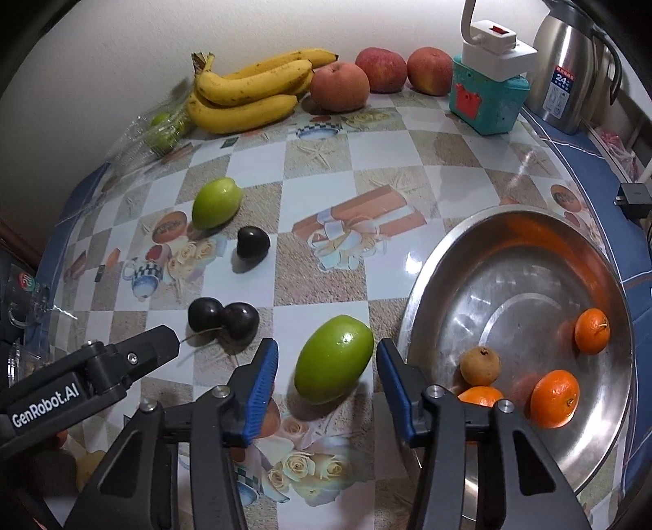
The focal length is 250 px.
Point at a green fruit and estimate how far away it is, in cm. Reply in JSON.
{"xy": [336, 354], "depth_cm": 12.5}
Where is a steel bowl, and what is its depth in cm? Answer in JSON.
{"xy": [510, 280], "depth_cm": 15.3}
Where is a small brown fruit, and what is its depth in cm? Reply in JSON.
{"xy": [479, 363], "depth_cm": 12.0}
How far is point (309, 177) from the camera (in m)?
0.22
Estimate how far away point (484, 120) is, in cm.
19.9
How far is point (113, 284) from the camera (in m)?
0.22
